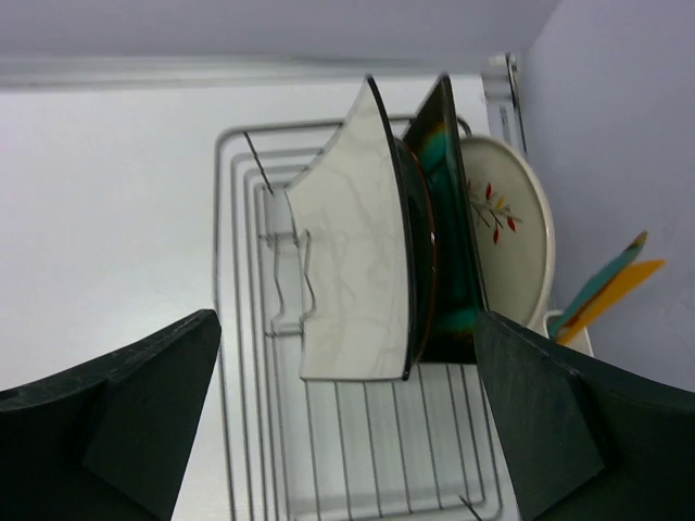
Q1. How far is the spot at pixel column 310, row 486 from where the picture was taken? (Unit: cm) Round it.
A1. About 43 cm.

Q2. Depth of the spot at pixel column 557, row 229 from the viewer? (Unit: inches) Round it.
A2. That's 21 in.

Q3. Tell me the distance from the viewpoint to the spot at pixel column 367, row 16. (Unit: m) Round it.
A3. The spot at pixel column 367, row 16 sits about 0.51 m away.

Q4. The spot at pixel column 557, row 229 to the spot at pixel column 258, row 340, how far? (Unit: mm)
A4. They're about 387 mm apart.

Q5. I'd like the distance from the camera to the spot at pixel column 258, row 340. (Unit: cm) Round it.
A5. I'd estimate 47 cm.

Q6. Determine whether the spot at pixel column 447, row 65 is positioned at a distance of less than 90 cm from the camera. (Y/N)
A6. Y

